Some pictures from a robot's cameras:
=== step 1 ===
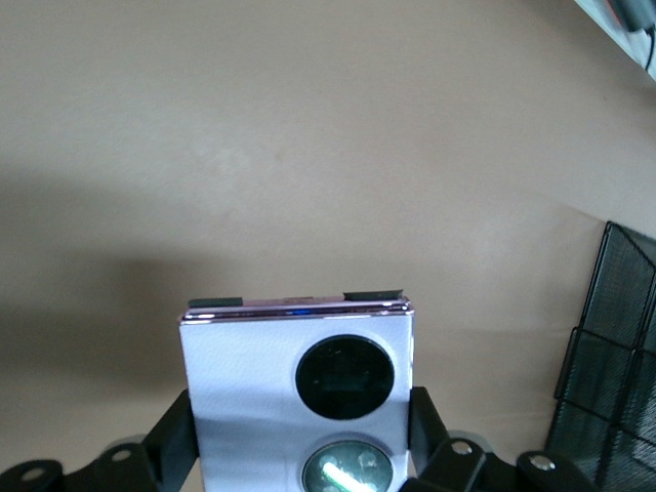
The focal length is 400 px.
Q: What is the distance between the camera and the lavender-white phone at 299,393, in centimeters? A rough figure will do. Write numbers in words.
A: thirteen centimetres
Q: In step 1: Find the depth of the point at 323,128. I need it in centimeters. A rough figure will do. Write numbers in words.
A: twenty-seven centimetres
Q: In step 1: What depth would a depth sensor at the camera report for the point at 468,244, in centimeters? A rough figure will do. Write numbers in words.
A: thirty-six centimetres
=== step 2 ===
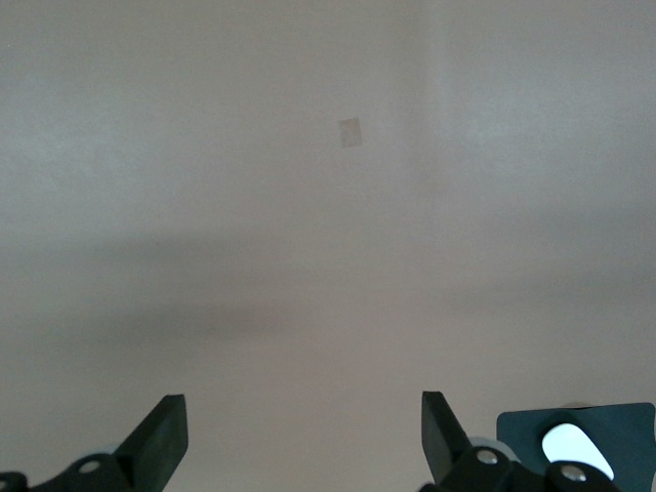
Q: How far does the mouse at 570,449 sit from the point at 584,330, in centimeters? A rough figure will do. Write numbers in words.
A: fifteen centimetres
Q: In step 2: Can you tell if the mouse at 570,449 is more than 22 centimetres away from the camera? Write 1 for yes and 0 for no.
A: 1
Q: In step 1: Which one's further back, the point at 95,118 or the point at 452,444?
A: the point at 95,118
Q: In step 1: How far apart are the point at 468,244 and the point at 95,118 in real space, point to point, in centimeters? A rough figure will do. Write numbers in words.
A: thirty centimetres
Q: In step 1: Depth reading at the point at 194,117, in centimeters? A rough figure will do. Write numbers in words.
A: twenty-three centimetres
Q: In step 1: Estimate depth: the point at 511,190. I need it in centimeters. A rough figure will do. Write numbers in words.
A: thirty-eight centimetres
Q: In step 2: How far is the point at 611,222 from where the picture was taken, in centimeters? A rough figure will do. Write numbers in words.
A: forty-six centimetres
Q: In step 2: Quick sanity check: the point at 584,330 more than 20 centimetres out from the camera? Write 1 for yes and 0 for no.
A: 1
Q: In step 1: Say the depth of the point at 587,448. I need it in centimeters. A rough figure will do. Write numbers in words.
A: forty-seven centimetres
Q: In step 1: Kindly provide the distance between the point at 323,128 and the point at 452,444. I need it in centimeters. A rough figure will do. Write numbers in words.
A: twenty-two centimetres
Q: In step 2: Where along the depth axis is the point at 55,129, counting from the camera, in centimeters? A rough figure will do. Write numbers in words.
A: forty-three centimetres
